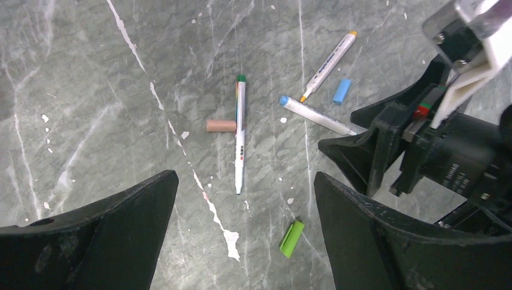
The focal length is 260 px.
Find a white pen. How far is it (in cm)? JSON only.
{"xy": [240, 78], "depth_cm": 28.3}
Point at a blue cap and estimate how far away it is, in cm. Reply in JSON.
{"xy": [345, 81], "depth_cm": 31.6}
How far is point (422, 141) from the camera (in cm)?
17.3
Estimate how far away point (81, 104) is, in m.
0.252
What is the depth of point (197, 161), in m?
0.280
